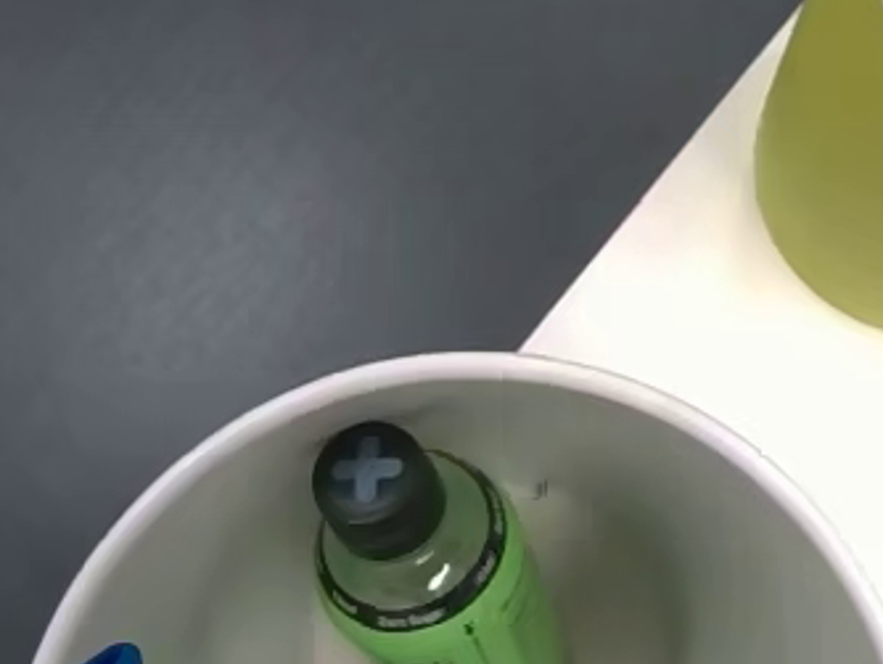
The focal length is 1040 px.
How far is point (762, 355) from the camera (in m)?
0.473
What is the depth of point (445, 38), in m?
1.290
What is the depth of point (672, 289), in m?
0.474
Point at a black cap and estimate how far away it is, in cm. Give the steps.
Location: (374, 490)
Endpoints: (330, 442), (425, 538)
Span in the image = sqrt((425 - 330)**2 + (538 - 442)**2) = 135 px
Physical span ~ 3.5 cm
Distance from the camera = focal length * physical span / span in the image = 1040 * 3.5 / 135 = 27.0 cm
